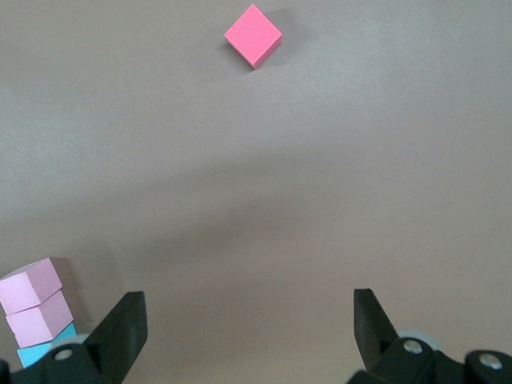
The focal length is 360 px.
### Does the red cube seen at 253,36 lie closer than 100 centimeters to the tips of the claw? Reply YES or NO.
YES

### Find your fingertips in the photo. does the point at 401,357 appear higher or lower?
lower

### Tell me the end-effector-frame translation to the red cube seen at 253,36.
1.5 centimeters left, 20.2 centimeters up and 35.7 centimeters forward

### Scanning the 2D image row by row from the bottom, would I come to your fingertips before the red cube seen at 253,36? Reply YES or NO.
YES

